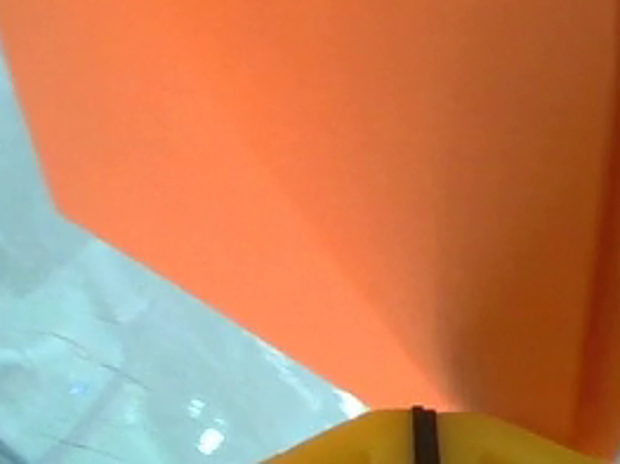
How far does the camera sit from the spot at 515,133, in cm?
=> 7.4 centimetres
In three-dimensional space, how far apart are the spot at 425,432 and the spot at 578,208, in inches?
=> 1.0 inches
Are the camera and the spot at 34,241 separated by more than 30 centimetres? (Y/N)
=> N
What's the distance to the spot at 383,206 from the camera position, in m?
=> 0.093 metres
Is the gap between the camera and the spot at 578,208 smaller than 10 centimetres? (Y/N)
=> Y
